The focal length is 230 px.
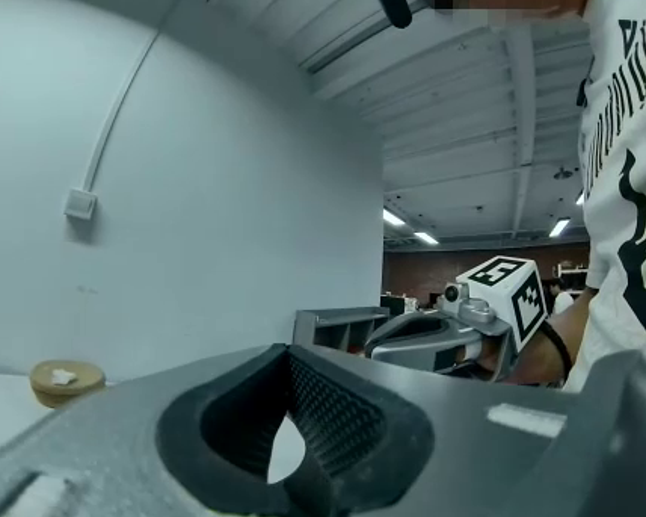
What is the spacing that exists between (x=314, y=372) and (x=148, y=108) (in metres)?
1.072

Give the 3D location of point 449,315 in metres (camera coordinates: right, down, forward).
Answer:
(0.140, 0.063, 0.244)

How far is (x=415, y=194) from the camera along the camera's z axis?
12.086 feet

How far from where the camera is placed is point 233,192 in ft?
3.120

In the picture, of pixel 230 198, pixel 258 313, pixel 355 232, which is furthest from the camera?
pixel 355 232

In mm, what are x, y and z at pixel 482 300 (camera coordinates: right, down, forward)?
(166, 45, 221)

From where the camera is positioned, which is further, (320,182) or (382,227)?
(382,227)

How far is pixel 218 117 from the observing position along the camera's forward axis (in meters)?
0.868

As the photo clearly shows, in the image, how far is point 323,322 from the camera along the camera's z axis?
1200 millimetres

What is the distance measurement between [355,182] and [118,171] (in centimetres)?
159.3

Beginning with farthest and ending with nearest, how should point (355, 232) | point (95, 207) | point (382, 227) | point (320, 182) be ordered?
point (382, 227), point (355, 232), point (320, 182), point (95, 207)

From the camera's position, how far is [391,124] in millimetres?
2041

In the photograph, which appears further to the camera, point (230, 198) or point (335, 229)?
point (335, 229)

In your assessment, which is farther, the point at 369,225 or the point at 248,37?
the point at 369,225

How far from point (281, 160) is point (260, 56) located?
0.707m

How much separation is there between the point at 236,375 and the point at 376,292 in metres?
2.025

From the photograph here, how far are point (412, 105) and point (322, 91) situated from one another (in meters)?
0.888

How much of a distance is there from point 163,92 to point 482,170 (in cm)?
349.4

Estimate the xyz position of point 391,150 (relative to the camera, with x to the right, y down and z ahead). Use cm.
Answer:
(83.3, -123.8, 249.3)

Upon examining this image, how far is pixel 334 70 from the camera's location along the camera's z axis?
1.324 meters

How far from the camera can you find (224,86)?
2.878 ft

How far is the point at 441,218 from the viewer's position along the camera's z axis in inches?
188.71

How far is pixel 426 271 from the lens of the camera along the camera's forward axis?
19.981 ft
